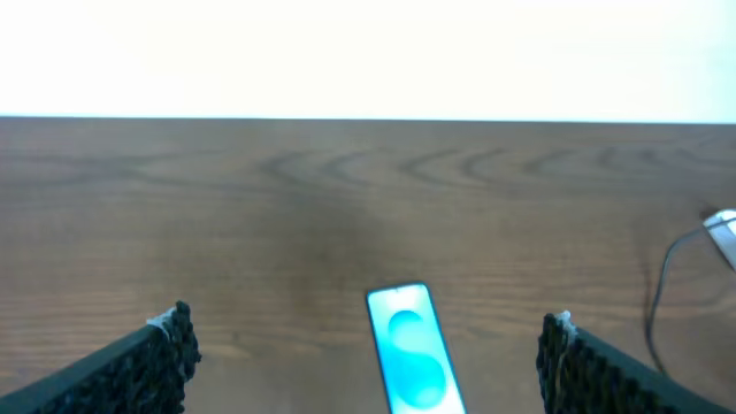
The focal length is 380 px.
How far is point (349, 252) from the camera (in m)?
0.464
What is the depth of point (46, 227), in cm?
43.7
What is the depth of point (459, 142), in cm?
59.2
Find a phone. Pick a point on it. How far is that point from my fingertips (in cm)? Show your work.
Where the fingertips would meet: at (367, 339), depth ≈ 9.5 cm
Phone: at (422, 390), depth ≈ 37.7 cm
Forward = object depth − fingertip depth = 37.7 − 9.5 = 28.2 cm
Right of the fingertips ≈ 5.3 cm
Down from the fingertips ≈ 15.2 cm
Straight-line distance = √(forward² + right² + down²) = √(28.2² + 5.3² + 15.2²) = 32.5 cm
